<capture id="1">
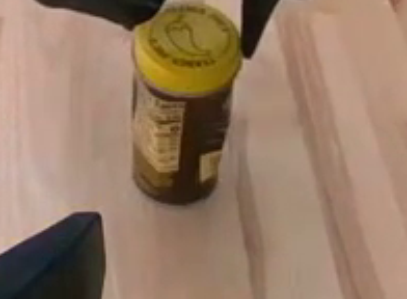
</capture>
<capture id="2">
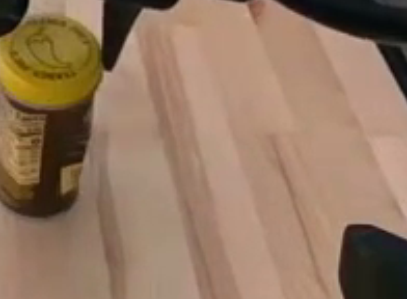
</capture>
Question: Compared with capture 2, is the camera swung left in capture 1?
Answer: yes

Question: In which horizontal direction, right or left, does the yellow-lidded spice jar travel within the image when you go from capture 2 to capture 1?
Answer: right

